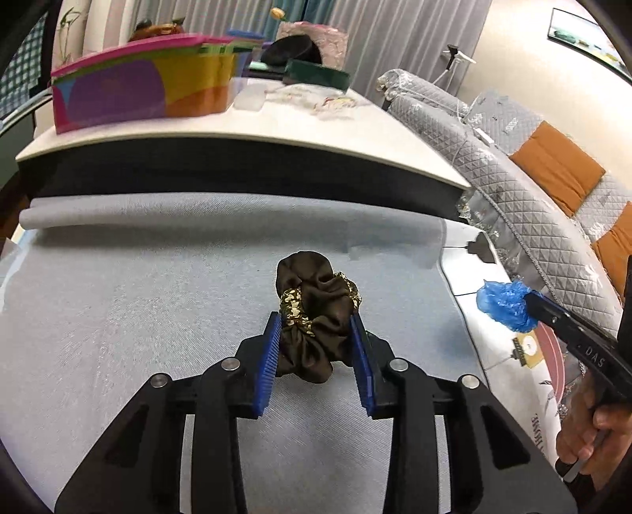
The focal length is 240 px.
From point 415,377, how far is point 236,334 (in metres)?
0.138

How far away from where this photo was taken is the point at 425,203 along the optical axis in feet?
0.844

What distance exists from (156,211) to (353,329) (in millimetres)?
183

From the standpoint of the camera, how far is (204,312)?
17.1cm

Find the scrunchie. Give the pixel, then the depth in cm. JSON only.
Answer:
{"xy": [314, 316], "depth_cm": 11.4}

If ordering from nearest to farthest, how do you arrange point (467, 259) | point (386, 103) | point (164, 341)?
point (164, 341)
point (467, 259)
point (386, 103)

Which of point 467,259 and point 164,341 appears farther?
point 467,259

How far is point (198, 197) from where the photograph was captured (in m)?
0.185

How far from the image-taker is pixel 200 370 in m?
0.142

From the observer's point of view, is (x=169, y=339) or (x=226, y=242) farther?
(x=226, y=242)

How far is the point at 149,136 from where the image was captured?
0.503 feet

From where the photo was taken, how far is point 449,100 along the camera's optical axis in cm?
128.6

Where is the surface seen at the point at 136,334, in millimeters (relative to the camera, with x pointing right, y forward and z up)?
(-136, 140, -58)

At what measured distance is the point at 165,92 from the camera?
0.154m

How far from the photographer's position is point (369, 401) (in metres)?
0.064

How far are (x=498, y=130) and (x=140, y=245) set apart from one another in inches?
74.27

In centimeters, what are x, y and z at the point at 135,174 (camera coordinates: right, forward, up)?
(-17.1, 17.3, 7.9)

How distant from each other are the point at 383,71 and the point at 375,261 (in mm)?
2082
